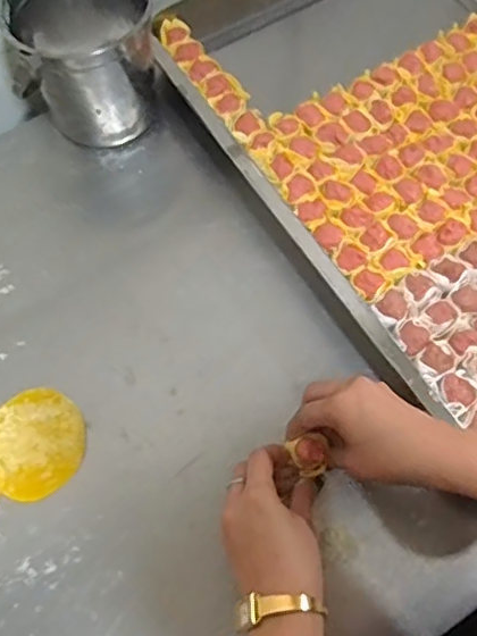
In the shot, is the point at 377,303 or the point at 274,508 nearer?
the point at 274,508

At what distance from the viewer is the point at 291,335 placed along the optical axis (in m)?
0.564

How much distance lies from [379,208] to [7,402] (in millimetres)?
368

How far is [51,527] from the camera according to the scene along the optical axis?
0.497 m

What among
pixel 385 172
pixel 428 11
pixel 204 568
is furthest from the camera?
pixel 428 11

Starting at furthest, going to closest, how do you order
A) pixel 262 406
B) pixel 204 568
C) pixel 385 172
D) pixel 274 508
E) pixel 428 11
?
1. pixel 428 11
2. pixel 385 172
3. pixel 262 406
4. pixel 204 568
5. pixel 274 508

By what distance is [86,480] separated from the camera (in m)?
0.511

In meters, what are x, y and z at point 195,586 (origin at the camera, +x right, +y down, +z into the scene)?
(-0.032, 0.203, 0.480)

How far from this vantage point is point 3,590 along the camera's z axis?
47.8 centimetres

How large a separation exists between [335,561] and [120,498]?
0.174 metres

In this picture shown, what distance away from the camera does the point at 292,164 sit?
23.66 inches

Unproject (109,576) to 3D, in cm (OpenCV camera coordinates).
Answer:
(-9.8, 19.6, 48.2)

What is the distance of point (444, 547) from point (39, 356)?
0.368 meters

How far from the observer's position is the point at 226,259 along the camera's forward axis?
602mm

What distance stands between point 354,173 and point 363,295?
4.99 inches

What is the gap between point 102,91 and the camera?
616 millimetres

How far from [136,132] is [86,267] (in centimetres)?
16.1

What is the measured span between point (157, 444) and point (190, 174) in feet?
0.934

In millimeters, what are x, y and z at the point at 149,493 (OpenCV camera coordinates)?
(-71, 140, 507)

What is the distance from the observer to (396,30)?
2.503ft

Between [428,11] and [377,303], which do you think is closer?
[377,303]

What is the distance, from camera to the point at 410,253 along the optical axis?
561 mm

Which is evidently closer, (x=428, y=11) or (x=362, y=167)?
(x=362, y=167)
